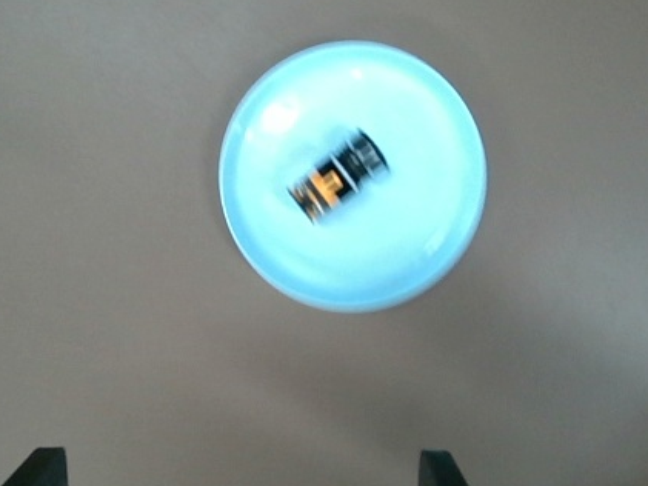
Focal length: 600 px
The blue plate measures 18.8 centimetres across.
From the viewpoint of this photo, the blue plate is 43.9 centimetres away.
